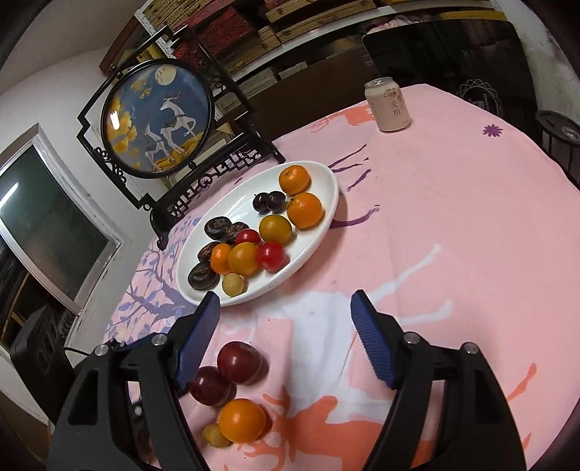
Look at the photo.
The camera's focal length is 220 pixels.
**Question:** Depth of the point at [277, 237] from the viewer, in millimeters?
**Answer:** 242 millimeters

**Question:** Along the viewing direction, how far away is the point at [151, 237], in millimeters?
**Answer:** 1322 millimeters

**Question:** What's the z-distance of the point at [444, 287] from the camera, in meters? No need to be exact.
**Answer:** 0.13 meters

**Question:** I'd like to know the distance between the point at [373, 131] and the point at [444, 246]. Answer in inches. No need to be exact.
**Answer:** 11 inches

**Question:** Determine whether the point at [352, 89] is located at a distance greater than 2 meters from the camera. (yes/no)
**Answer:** no

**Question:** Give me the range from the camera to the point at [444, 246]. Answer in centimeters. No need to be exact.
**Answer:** 15 centimeters

